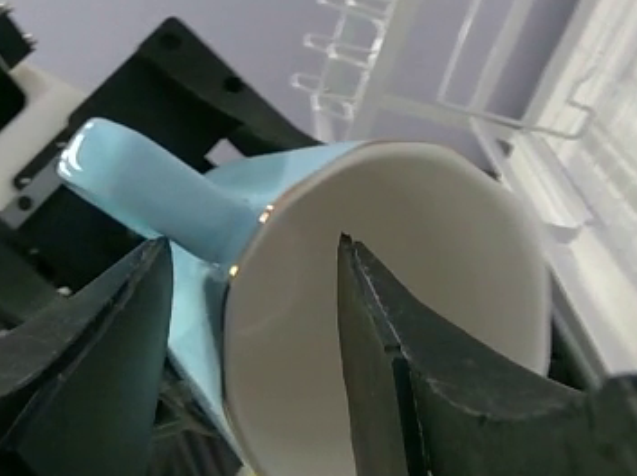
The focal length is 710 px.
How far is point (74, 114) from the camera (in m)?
0.28
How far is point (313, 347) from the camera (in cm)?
15.4
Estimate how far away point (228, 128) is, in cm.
27.1
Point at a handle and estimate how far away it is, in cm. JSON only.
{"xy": [125, 173], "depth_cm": 14.2}
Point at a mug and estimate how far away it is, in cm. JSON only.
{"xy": [253, 228], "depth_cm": 14.3}
